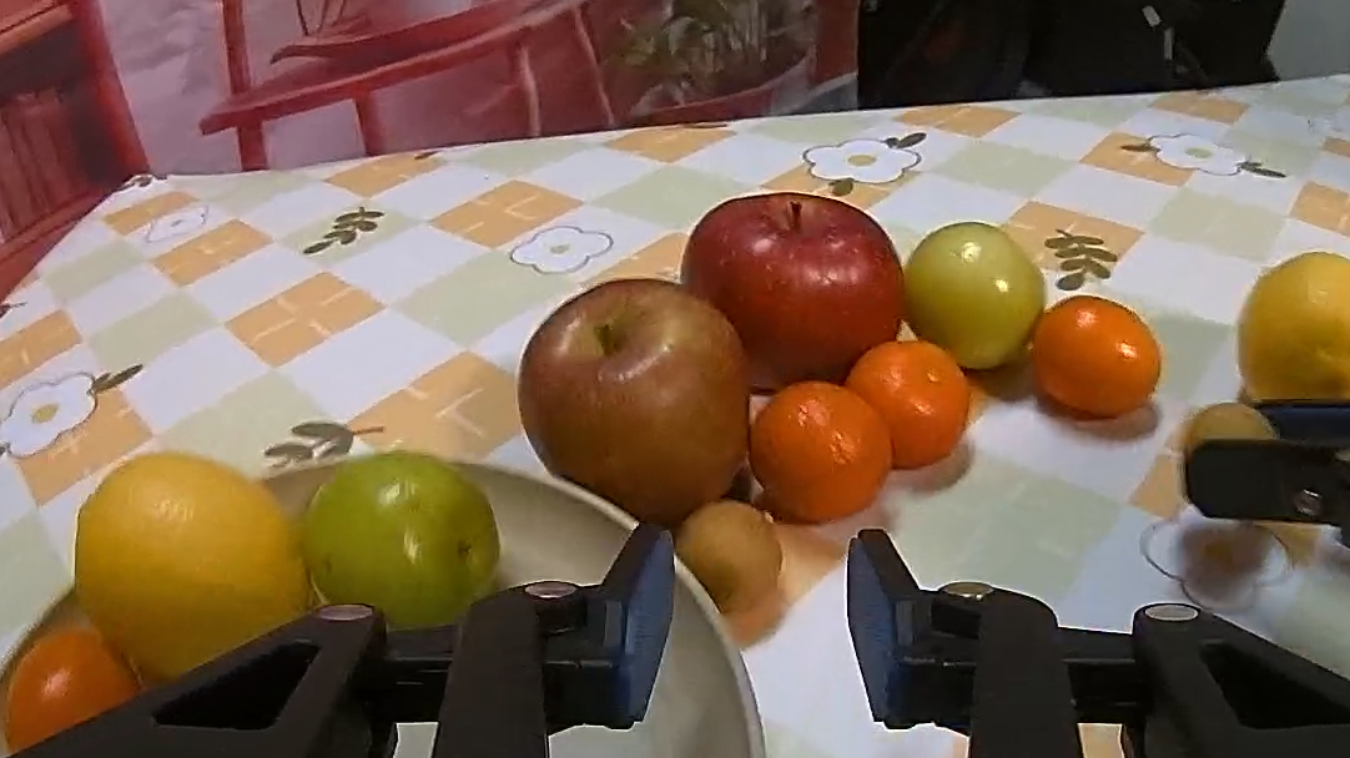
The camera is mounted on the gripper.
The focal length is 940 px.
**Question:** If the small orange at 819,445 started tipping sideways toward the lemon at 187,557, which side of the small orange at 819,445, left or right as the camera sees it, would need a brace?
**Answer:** left

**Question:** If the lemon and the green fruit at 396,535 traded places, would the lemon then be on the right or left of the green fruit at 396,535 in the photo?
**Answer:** right

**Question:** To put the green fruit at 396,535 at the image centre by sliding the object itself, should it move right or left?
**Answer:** right

